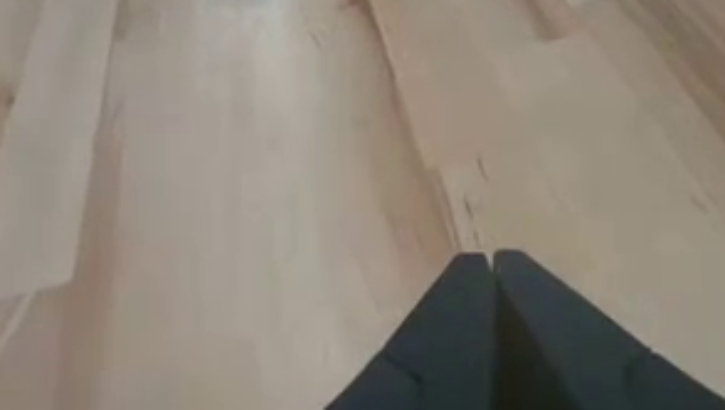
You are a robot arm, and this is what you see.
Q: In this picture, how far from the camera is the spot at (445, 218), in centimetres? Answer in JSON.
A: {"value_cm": 30.0}
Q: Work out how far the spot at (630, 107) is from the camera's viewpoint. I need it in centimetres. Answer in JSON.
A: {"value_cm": 32.4}
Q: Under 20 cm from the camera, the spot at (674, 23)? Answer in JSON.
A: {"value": false}
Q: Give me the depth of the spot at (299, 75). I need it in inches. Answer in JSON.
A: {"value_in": 15.1}
